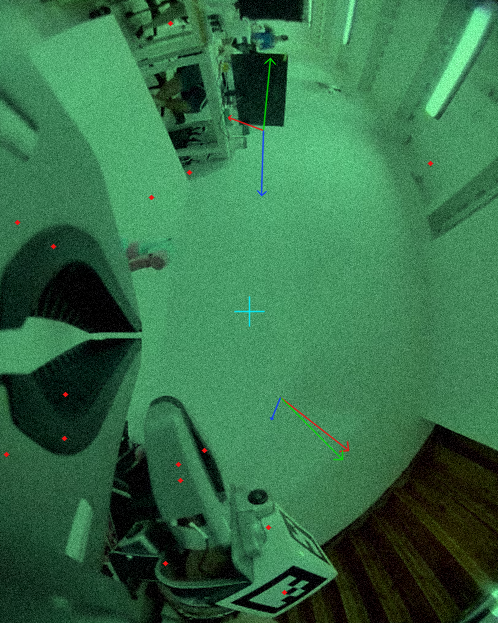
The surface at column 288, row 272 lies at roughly 125.6cm from the camera.
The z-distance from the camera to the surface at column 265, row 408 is 112.6cm.
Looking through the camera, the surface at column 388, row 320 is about 119.7cm away.
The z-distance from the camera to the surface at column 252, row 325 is 120.8cm.
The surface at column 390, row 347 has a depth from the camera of 116.8cm.
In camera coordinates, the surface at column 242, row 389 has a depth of 114.9cm.
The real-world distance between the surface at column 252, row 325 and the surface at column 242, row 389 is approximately 42.8cm.
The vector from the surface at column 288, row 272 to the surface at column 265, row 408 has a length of 92.6cm.
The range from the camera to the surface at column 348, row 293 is 122.8cm.
